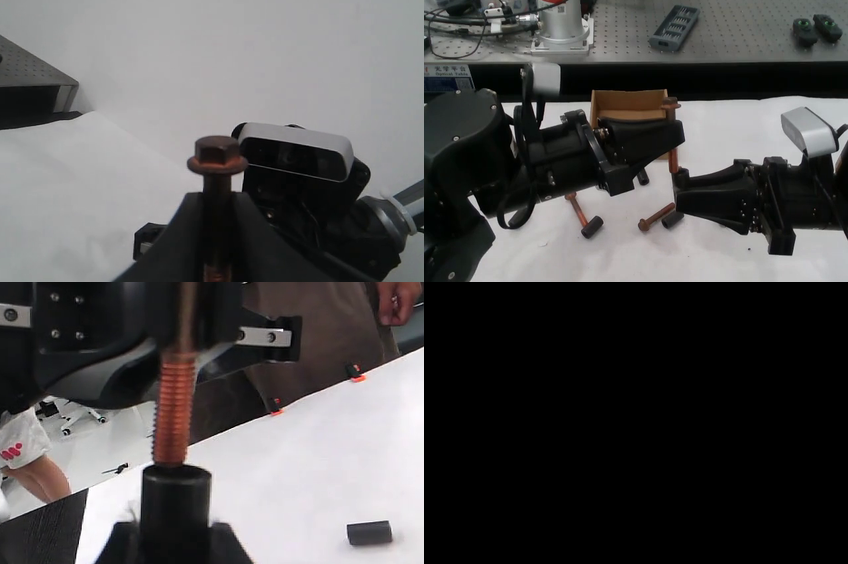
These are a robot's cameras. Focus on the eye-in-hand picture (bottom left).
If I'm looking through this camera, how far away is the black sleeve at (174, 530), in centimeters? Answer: About 10.3 cm.
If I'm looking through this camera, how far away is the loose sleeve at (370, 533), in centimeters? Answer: About 37.0 cm.
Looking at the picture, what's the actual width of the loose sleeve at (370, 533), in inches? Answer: About 0.7 in.
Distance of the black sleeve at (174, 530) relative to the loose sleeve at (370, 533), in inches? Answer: About 12.5 in.
